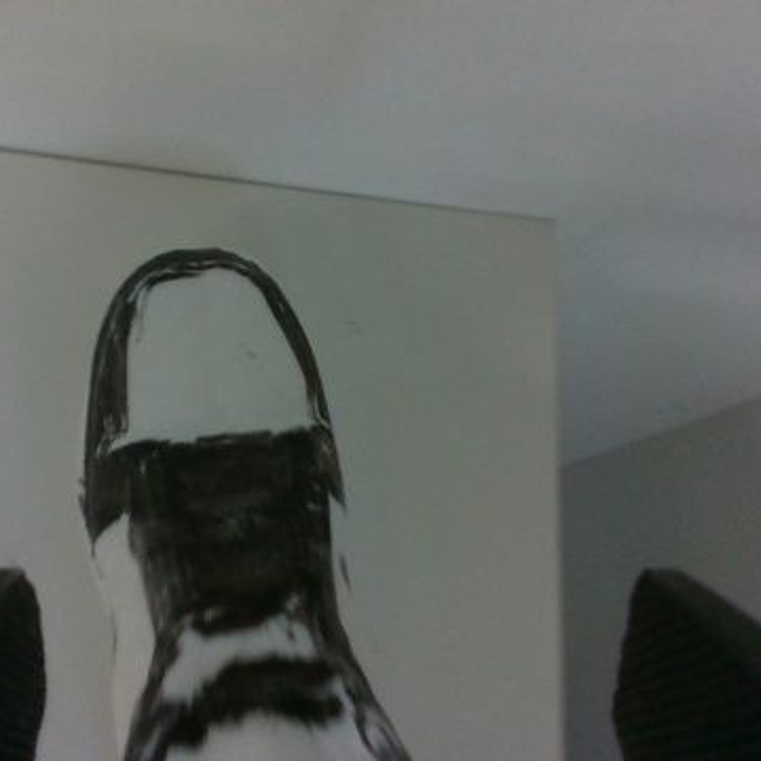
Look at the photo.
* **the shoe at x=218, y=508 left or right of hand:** Left
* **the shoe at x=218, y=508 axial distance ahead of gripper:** 5.0 centimetres
